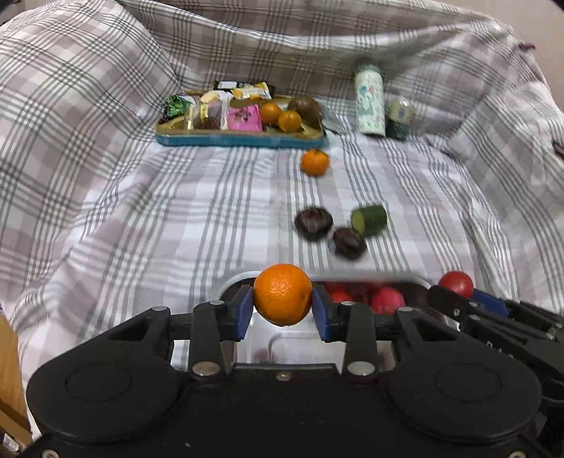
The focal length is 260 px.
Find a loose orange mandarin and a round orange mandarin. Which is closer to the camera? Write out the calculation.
Loose orange mandarin: pixel (314, 162), depth ≈ 38.6 cm
Round orange mandarin: pixel (283, 294), depth ≈ 14.2 cm
Depths: 14.2 < 38.6
Answer: round orange mandarin
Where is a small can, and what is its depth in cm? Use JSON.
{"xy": [400, 120], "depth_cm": 52.0}
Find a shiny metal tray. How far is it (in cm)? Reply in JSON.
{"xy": [420, 282], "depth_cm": 27.2}
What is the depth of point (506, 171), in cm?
37.7
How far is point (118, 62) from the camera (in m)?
0.342
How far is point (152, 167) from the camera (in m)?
0.353
